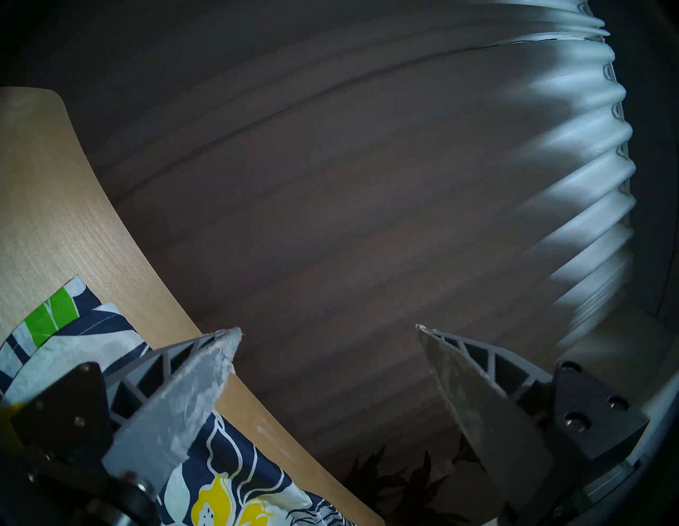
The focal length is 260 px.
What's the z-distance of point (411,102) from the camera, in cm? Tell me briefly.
Point (411,102) lies at roughly 74.9 cm from the camera.
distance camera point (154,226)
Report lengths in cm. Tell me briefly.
In camera coordinates, point (154,226) has a depth of 71.2 cm.
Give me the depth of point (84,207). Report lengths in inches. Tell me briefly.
The camera is separated from point (84,207) by 8.1 in.
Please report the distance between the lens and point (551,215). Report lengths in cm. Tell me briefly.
Relative to the camera, point (551,215) sits at a depth of 103.2 cm.
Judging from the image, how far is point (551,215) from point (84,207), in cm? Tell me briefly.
The distance from point (551,215) to point (84,207) is 147.6 cm.
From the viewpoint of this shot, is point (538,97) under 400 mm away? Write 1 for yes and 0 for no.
0
